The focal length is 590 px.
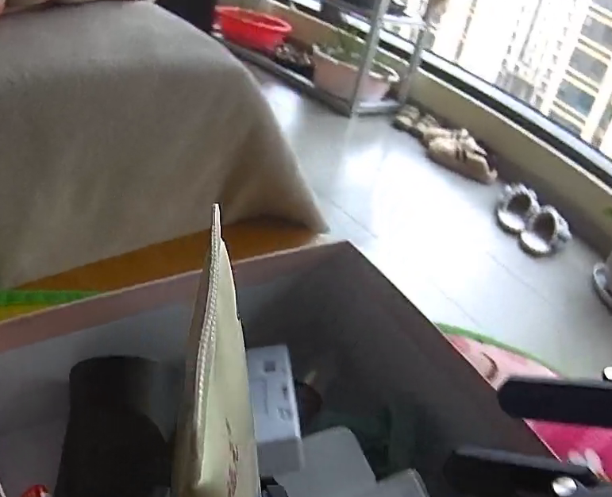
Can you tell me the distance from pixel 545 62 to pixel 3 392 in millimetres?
2278

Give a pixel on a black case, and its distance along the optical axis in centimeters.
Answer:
[117, 437], 21.2 centimeters

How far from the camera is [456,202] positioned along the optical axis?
1.815 m

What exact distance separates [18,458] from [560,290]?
1.585 metres

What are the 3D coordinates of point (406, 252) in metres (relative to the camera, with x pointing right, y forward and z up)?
(0.257, 1.510, -0.006)

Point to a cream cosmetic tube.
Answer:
(217, 437)

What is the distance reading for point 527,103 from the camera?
2096mm

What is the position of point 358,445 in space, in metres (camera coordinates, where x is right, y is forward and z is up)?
(0.023, 0.234, -0.080)

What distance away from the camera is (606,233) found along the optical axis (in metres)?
1.782

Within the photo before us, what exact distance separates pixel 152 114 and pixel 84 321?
0.143 metres

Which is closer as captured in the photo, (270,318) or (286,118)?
(270,318)

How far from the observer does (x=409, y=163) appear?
6.421 ft

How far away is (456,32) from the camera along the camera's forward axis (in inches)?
87.92

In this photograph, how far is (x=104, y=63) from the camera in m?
0.293

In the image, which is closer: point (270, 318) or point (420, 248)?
point (270, 318)

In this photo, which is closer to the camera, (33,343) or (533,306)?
(33,343)

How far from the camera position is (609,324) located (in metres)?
1.499

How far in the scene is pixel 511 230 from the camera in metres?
1.734

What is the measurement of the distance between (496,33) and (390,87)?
0.492m
